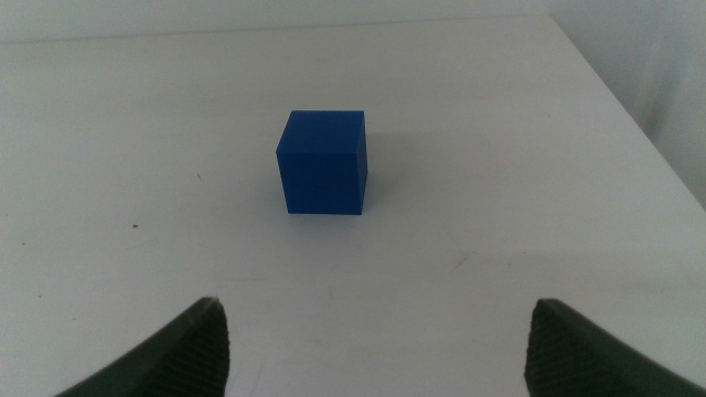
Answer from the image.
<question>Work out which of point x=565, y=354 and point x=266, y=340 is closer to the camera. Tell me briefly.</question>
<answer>That's point x=565, y=354.</answer>
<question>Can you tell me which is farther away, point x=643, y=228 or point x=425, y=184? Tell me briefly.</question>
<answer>That would be point x=425, y=184.</answer>
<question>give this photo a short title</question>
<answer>lone blue block on white</answer>
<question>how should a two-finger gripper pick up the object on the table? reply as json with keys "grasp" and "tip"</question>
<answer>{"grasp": "close the fingers on two opposite flat sides", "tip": "line the fingers up with the faces first so it doesn't twist"}</answer>
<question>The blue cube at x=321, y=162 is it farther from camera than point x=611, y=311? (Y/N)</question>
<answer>Y</answer>
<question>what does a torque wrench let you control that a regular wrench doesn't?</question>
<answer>it lets you tighten a bolt to a specific torque.</answer>
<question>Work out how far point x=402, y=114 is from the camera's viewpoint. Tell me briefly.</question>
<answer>The camera is 43.4 centimeters from point x=402, y=114.</answer>
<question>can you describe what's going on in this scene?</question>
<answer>a dark blue cube sits by itself on a pale, flat surface with a few specks and scuff marks on it. two dark gripper fingers poke in from the bottom of the view, open and not touching the cube.</answer>
